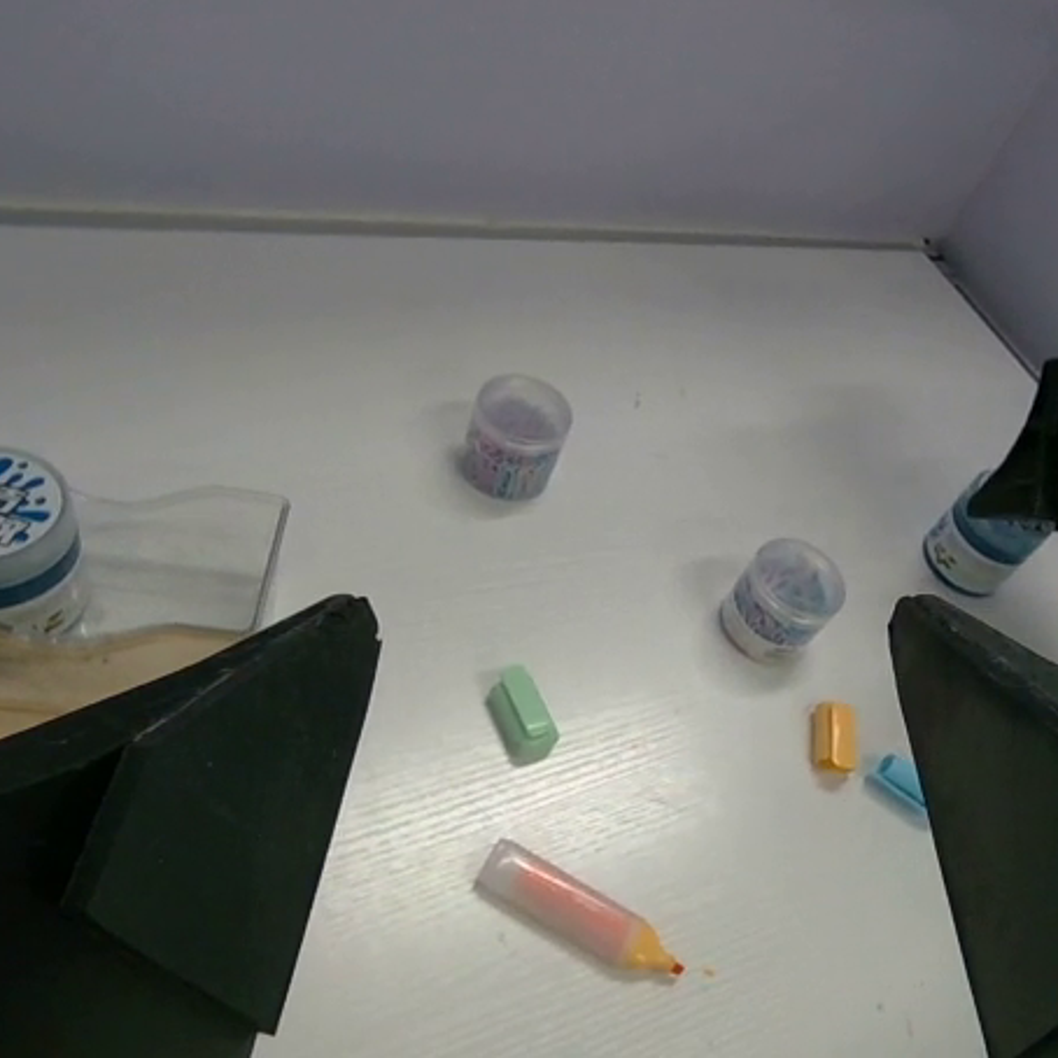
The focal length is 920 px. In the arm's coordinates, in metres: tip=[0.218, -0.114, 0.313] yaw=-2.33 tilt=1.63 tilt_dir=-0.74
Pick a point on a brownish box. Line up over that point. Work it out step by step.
Brownish box: pixel (8, 695)
Where the gripper would land: (396, 1045)
Offset right in the image ≈ -0.182 m
Offset up in the image ≈ 0.107 m
Image right, in the arm's axes = (cos(yaw), sin(yaw)) = (cos(-2.33), sin(-2.33)) = (-0.688, -0.725)
Image up, in the arm's axes = (-sin(yaw), cos(yaw)) = (0.725, -0.688)
Move = offset right · image right + offset up · image up = -0.182 · (-0.688, -0.725) + 0.107 · (0.725, -0.688) = (0.203, 0.058) m
Goal = tip + move = (0.218, -0.114) + (0.203, 0.058) = (0.421, -0.056) m
Length of the move = √(0.203² + 0.058²) = 0.211 m
Lined up already (within 0.02 m)? 0.211 ≥ 0.02, so no
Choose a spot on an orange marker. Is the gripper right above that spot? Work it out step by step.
Orange marker: pixel (579, 910)
Where the gripper would land: (396, 1045)
Offset right in the image ≈ 0.069 m
Offset up in the image ≈ 0.058 m
Image right, in the arm's axes = (cos(yaw), sin(yaw)) = (cos(-2.33), sin(-2.33)) = (-0.688, -0.725)
Image up, in the arm's axes = (-sin(yaw), cos(yaw)) = (0.725, -0.688)
Move = offset right · image right + offset up · image up = 0.069 · (-0.688, -0.725) + 0.058 · (0.725, -0.688) = (-0.005, -0.090) m
Goal = tip + move = (0.218, -0.114) + (-0.005, -0.090) = (0.213, -0.204) m
Length of the move = √((-0.005)² + (-0.090)²) = 0.090 m
Lined up (within 0.02 m)? 0.090 ≥ 0.02, so no
